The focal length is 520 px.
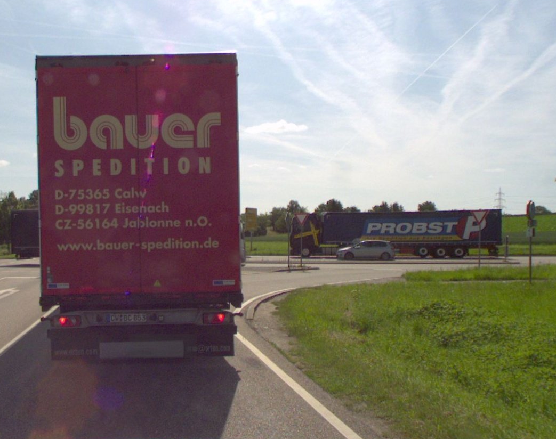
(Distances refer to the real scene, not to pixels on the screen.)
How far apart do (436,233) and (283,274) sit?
83.4 ft

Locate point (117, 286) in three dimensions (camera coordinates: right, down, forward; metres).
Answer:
(-2.03, 0.84, 6.21)

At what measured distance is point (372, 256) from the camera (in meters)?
44.1

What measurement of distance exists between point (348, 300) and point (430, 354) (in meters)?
7.72

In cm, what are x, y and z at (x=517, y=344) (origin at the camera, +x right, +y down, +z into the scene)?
(350, 194, 929)

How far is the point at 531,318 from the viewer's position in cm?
1113

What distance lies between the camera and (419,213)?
4830cm

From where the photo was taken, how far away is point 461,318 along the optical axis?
11.5m

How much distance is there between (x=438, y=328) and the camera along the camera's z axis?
10.7 m

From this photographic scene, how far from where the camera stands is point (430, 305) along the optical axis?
491 inches

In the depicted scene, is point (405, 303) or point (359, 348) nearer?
point (359, 348)

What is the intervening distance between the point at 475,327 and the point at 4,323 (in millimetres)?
8723

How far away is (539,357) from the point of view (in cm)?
854

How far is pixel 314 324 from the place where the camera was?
387 inches

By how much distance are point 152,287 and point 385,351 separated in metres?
3.96

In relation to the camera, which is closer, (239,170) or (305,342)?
(239,170)

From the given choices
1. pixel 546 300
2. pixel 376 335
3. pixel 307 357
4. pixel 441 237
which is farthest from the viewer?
pixel 441 237

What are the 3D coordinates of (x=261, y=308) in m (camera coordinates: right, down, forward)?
(-0.50, 2.11, 12.61)

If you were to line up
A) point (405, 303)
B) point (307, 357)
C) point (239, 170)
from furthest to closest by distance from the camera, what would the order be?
point (405, 303)
point (307, 357)
point (239, 170)

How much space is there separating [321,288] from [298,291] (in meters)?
1.49

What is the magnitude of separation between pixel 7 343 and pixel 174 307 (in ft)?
9.15

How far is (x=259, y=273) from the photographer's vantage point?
26413mm

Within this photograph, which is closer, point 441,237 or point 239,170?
point 239,170
